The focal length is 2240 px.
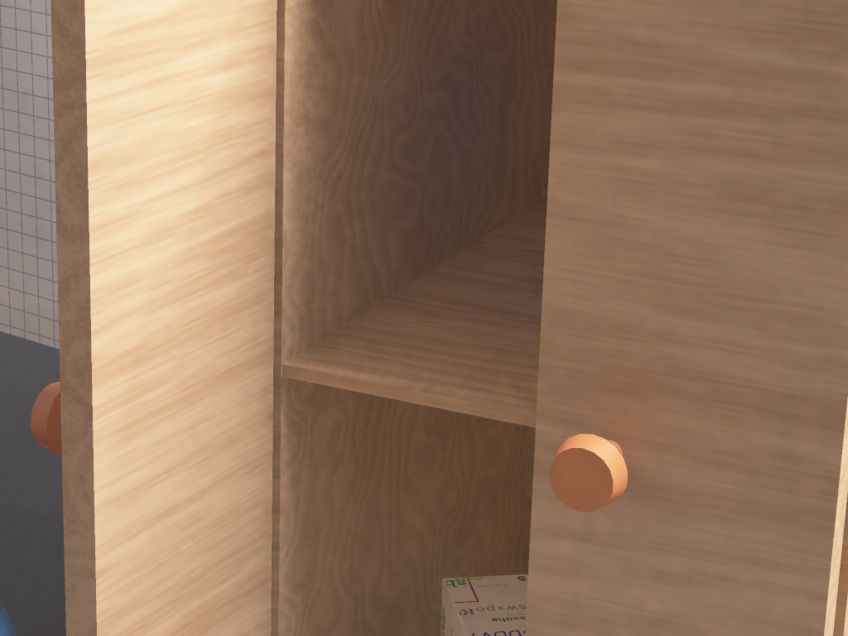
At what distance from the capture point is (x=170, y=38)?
77.1 centimetres

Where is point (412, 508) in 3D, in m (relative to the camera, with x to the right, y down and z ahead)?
(-0.005, 0.086, 1.016)

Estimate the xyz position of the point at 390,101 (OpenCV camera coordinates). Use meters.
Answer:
(-0.014, -0.089, 0.922)

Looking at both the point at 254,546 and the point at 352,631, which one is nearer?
the point at 254,546

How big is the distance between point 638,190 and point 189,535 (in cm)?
21.7

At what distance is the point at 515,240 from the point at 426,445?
4.10 inches

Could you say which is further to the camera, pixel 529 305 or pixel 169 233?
pixel 529 305

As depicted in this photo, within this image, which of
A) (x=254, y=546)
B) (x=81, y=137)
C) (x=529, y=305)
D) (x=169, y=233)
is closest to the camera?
(x=81, y=137)

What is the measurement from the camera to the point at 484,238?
103.8 centimetres

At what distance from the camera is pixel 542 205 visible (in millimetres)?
1091

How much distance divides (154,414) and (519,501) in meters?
0.371

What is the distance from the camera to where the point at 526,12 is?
104.0 centimetres

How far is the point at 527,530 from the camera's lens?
1.154 m

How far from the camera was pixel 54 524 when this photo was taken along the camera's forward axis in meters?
1.252

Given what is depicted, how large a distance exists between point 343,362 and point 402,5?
0.153 m

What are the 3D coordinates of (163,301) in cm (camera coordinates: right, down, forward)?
(-9.3, -0.6, 79.8)

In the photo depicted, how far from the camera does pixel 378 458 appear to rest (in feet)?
3.189

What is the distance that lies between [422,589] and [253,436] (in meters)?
0.203

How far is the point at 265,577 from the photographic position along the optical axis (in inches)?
35.33

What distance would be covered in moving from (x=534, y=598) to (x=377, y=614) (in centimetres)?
17.7

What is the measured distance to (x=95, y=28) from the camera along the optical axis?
73.4 cm

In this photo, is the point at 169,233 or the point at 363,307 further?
the point at 363,307

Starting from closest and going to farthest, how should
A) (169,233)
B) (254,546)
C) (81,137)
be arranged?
(81,137), (169,233), (254,546)
